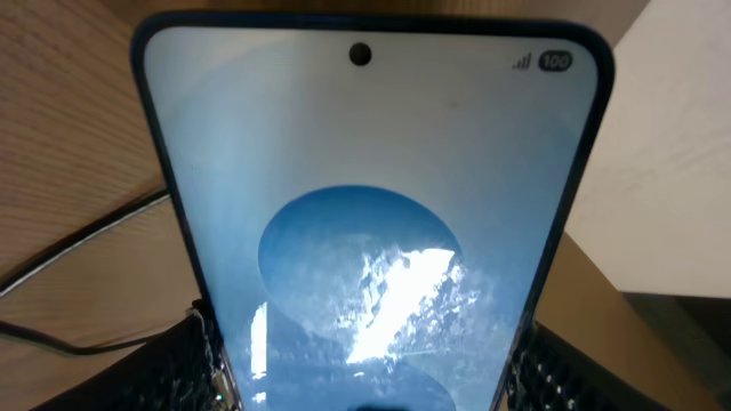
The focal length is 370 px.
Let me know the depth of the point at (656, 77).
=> It's 40.3 cm away.
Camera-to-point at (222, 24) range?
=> The camera is 6.5 cm from the point at (222, 24).
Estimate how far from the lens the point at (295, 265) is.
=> Looks like 8.5 cm.
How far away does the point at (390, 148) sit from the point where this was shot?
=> About 7.3 cm from the camera.
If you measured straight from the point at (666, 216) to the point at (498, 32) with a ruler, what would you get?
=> Around 64.1 cm.
